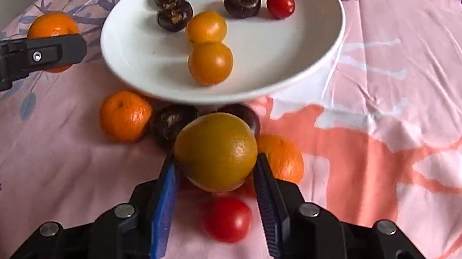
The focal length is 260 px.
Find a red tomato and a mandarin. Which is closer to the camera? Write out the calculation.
Red tomato: at (227, 218), depth ≈ 13.8 cm
Mandarin: at (124, 116), depth ≈ 19.0 cm
Compare the depths: 13.8 < 19.0
Closer to the camera: red tomato
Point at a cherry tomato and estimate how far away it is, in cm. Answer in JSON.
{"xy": [280, 4], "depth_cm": 25.6}
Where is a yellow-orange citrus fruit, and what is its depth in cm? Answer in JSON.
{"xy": [217, 151], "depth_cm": 10.3}
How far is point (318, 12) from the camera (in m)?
0.254
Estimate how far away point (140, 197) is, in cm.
8.2
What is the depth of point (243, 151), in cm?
10.5
